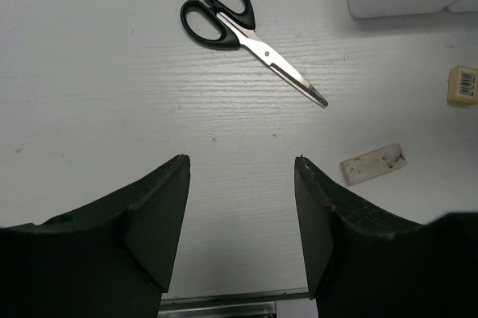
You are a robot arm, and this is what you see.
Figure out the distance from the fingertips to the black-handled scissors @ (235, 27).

The separation between the fingertips and the black-handled scissors @ (235, 27) measures 175 millimeters.

